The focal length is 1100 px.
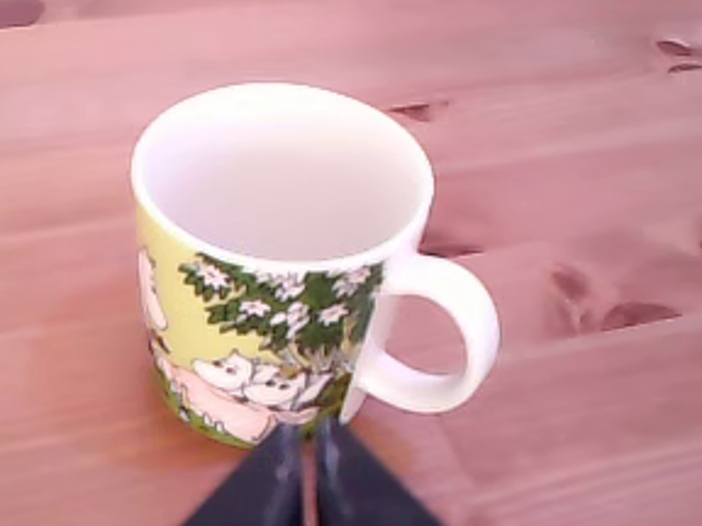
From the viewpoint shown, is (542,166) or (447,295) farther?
(542,166)

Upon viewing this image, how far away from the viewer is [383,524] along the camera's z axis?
0.100m

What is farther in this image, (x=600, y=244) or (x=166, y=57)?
(x=166, y=57)

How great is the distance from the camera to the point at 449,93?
0.450 metres

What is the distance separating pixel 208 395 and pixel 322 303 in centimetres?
4.9

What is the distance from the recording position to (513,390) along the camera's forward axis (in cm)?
34.2

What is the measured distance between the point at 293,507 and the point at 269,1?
40.4 cm

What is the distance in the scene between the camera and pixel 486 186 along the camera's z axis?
0.411 meters

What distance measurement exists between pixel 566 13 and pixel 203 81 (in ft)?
0.581

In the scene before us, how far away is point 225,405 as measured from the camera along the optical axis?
0.985 feet

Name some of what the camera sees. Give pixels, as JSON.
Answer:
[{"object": "coffee cup", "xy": [281, 254]}]

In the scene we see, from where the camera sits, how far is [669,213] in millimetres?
413

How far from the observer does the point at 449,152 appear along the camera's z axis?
42.3cm

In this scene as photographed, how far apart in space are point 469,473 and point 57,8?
10.66 inches

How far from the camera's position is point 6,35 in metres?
0.441

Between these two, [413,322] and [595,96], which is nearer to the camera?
[413,322]

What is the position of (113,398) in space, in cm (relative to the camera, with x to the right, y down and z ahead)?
(-7.0, 4.0, 32.0)

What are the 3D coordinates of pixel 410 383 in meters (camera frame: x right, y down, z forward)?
(0.017, 0.034, 0.312)
